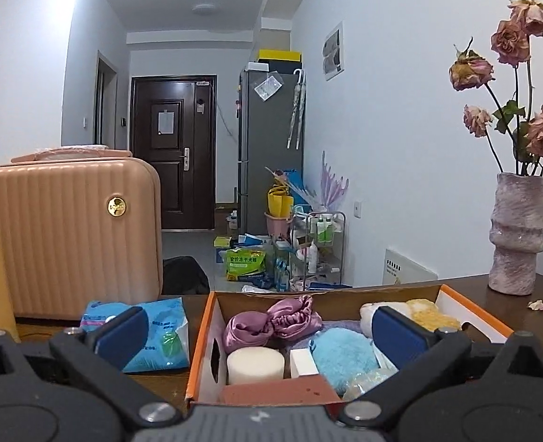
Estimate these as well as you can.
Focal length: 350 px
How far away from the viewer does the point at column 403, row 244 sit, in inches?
Around 58.0 inches.

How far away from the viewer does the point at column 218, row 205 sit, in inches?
Around 186.6 inches.

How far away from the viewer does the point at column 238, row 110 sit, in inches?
Around 119.9 inches.

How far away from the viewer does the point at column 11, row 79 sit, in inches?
Around 81.0 inches.

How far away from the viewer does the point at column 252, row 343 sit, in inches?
Around 14.8 inches.

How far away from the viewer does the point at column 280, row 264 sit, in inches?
Around 102.8 inches.

